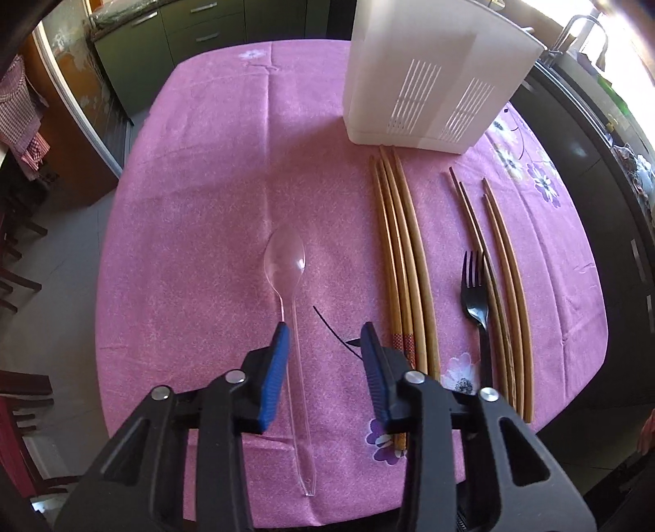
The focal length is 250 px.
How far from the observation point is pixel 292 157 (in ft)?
0.64

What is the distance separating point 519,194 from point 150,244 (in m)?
0.37

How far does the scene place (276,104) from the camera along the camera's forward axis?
0.716ft

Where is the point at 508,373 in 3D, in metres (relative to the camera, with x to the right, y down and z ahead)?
(0.147, 0.084, 0.150)

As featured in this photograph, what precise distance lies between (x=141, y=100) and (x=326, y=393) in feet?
6.06

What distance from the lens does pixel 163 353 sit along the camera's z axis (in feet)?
0.45

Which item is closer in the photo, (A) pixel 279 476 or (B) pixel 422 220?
(A) pixel 279 476

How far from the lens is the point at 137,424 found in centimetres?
4.8

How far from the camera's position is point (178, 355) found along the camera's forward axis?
0.14 m

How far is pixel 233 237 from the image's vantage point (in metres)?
0.17

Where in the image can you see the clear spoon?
(286, 286)

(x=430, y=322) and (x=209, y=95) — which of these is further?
(x=209, y=95)

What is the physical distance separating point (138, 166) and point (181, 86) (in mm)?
152

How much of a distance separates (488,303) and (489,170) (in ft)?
0.51

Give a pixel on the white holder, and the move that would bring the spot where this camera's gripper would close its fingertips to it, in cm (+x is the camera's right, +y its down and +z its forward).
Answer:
(430, 73), offset (7.5, -17.2, -0.4)

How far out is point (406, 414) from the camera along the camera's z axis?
0.206ft

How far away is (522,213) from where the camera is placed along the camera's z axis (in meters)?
0.21

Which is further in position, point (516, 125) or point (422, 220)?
point (516, 125)

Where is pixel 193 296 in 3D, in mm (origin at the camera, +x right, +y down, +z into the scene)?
(-88, 19, 152)
